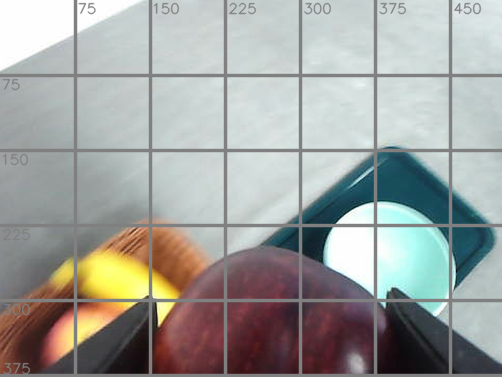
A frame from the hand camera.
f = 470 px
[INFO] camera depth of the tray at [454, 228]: 52.1 centimetres
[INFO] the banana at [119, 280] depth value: 39.0 centimetres
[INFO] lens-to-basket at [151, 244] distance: 43.4 centimetres
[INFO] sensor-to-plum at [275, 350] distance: 9.2 centimetres
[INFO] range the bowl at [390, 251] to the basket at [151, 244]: 23.8 centimetres
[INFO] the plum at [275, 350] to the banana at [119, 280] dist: 32.0 centimetres
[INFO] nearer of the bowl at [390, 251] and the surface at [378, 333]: the surface at [378, 333]
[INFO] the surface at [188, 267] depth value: 42.0 centimetres
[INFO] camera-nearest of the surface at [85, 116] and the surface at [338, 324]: the surface at [338, 324]
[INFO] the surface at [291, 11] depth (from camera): 65.5 centimetres
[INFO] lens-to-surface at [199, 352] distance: 9.5 centimetres
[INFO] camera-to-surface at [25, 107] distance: 55.4 centimetres
